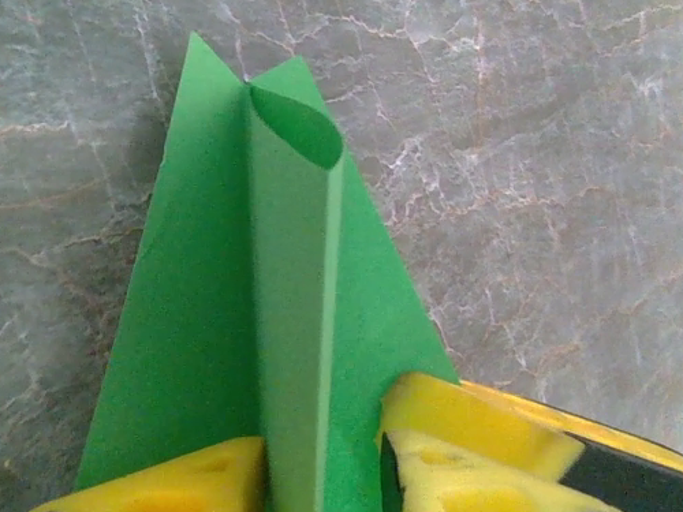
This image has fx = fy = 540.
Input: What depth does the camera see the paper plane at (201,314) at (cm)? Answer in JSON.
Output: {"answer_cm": 9.7}
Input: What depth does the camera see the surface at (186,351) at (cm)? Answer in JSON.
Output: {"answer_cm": 9.5}
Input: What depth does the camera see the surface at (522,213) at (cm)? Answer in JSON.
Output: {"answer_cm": 18.5}
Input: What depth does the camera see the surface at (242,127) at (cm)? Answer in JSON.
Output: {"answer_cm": 10.5}
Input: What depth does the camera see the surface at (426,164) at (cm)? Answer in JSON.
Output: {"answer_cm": 15.5}
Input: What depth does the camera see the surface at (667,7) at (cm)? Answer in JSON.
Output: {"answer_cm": 26.5}
